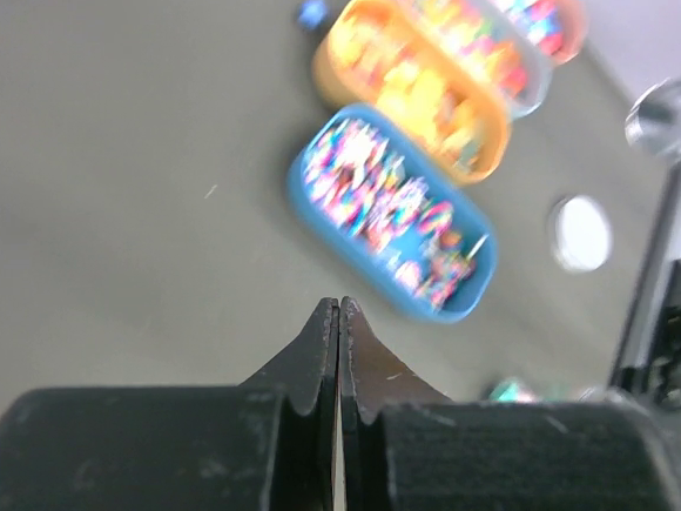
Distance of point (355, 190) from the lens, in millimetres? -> roughly 359 mm
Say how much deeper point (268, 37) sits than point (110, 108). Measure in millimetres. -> roughly 67 mm
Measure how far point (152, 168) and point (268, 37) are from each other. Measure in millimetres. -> roughly 154 mm
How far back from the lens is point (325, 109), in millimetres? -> roughly 395 mm
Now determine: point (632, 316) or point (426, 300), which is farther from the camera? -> point (632, 316)
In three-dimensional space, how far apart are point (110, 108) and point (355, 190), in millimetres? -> roughly 184 mm
